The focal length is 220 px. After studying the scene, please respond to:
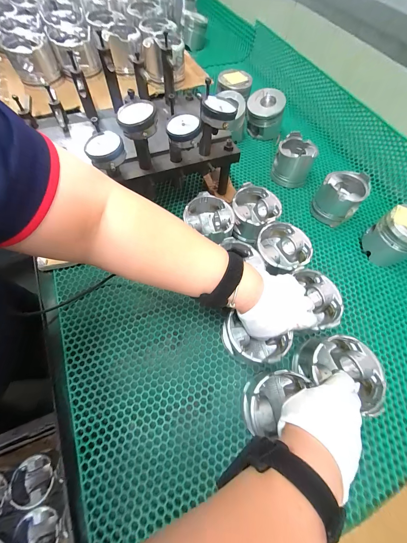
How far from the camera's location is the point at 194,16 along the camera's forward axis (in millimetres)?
855

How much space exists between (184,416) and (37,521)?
0.547m

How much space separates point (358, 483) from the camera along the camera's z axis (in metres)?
0.314

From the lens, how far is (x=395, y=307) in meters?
0.445

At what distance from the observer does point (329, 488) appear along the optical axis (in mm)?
174

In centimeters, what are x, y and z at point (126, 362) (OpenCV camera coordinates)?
(-12.9, 15.4, 37.2)

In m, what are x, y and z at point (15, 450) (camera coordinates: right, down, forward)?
(-0.543, 0.518, 0.638)

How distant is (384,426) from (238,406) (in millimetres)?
234

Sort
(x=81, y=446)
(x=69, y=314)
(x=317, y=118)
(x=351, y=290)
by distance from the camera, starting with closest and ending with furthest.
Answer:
(x=81, y=446) → (x=69, y=314) → (x=351, y=290) → (x=317, y=118)

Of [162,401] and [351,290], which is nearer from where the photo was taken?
[162,401]

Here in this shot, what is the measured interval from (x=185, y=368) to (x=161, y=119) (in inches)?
20.60

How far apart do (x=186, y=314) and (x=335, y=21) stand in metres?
0.889

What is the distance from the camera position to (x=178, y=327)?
404mm

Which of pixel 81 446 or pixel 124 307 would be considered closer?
pixel 81 446

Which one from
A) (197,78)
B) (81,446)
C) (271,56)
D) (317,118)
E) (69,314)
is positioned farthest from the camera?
(271,56)

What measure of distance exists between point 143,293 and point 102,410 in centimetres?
19.9

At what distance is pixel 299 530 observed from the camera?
0.150 m

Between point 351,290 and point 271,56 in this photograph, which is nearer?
point 351,290

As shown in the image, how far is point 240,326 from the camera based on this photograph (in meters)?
0.335

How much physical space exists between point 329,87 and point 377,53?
0.132 metres

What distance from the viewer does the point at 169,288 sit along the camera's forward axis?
267 mm

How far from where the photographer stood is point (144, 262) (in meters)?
0.224

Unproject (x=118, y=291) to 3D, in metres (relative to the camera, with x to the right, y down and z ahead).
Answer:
(-0.167, 0.038, 0.430)
